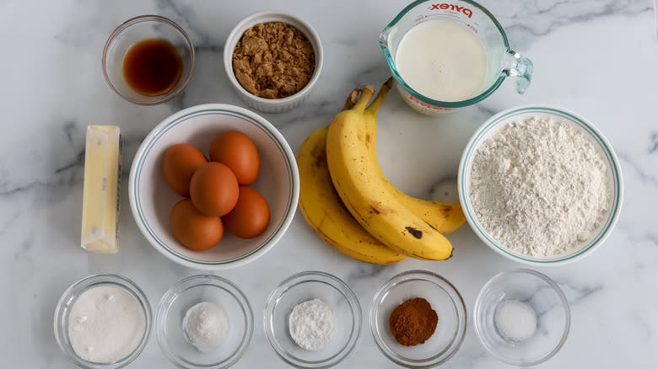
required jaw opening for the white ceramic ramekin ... 3.7in
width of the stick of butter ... 1.3in
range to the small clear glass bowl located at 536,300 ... 31.1in
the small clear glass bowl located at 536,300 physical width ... 3.6in
